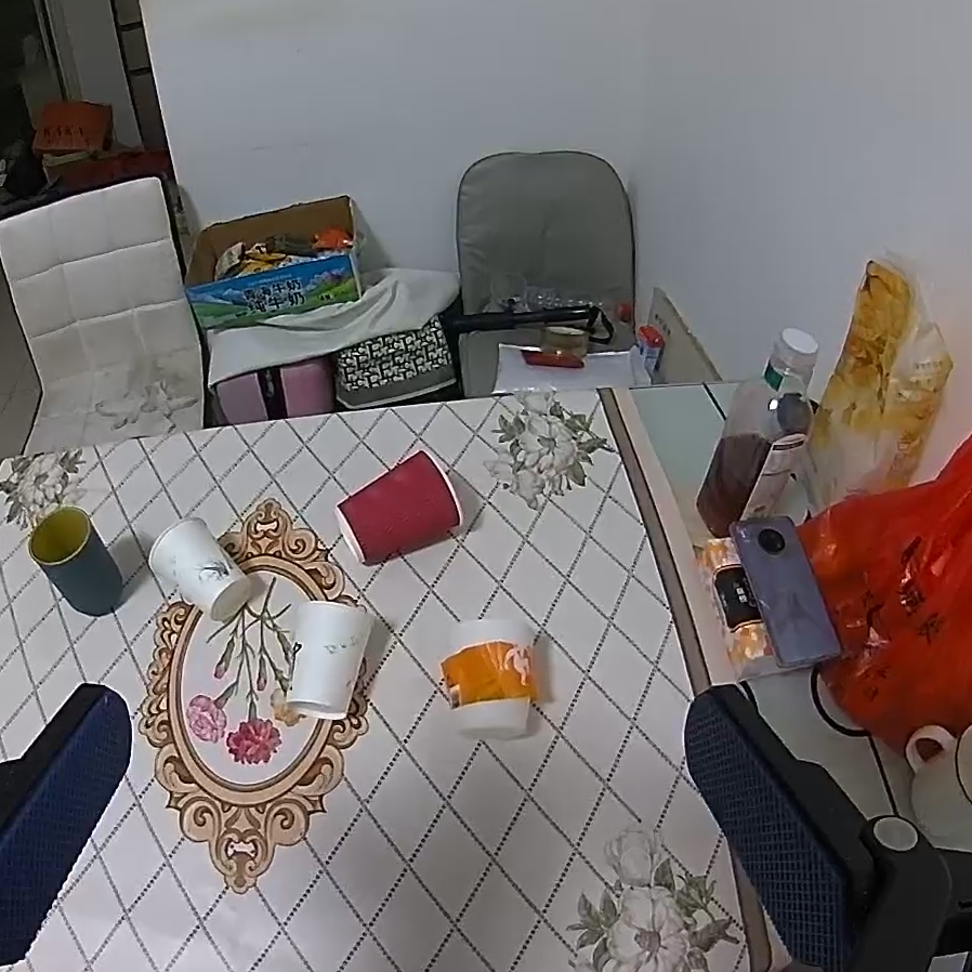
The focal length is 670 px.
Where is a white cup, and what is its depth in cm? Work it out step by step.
Position in the image: (186, 556)
Endpoints: (164, 531), (233, 616)
Span in the image = sqrt((233 - 164)^2 + (616 - 531)^2) = 109 px
True span ≈ 10.4 cm
Distance = focal length * true span / span in the image = 670 * 10.4 / 109 = 63.9 cm
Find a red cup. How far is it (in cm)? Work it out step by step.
Position in the image: (409, 508)
Endpoints: (351, 545), (450, 481)
Span in the image = sqrt((450 - 351)^2 + (545 - 481)^2) = 118 px
True span ≈ 11.2 cm
Distance = focal length * true span / span in the image = 670 * 11.2 / 118 = 63.6 cm
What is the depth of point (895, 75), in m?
0.440
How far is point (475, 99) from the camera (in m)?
1.150
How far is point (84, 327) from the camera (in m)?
1.288
